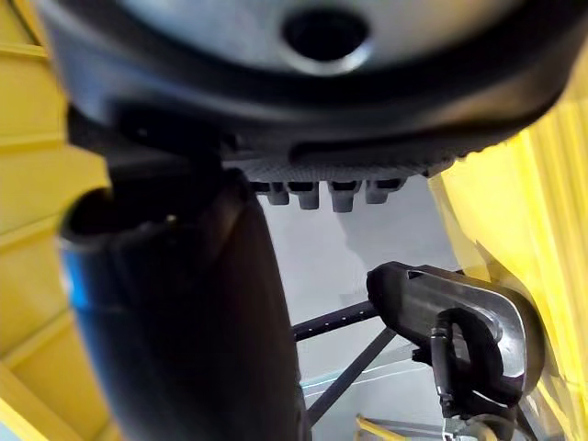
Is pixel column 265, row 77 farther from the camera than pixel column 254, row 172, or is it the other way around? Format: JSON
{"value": "pixel column 254, row 172"}
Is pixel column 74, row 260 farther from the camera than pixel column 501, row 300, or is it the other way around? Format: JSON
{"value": "pixel column 501, row 300"}
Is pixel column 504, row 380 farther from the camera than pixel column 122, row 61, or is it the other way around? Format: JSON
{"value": "pixel column 504, row 380"}
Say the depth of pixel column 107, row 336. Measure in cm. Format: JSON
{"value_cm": 4.7}
